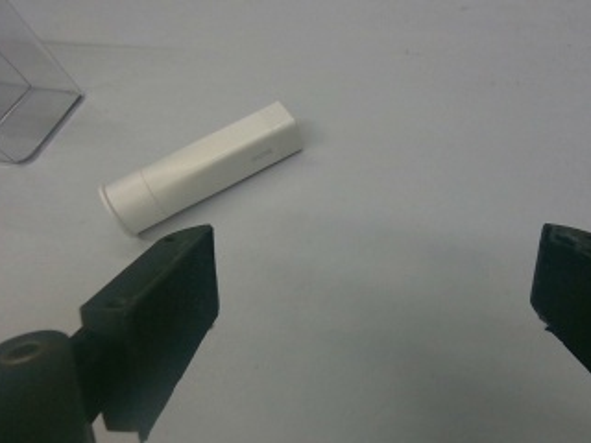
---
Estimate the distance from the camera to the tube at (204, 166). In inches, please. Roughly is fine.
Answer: Approx. 7 inches
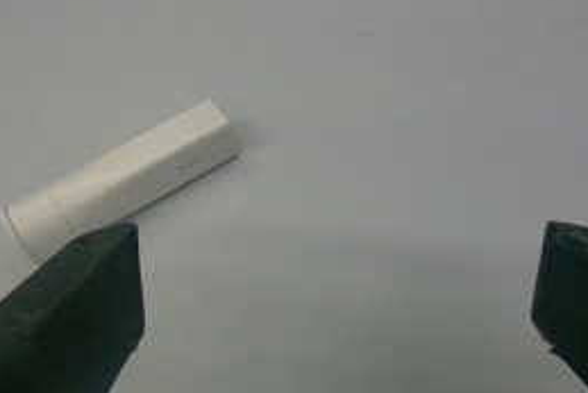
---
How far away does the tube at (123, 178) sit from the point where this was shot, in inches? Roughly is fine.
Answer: Approx. 7 inches
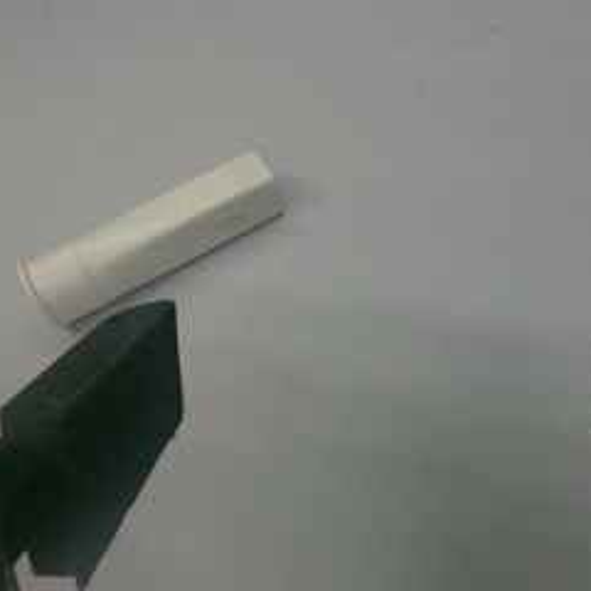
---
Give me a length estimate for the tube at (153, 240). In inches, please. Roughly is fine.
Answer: Approx. 3 inches
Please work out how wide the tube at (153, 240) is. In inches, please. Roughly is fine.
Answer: Approx. 1 inch
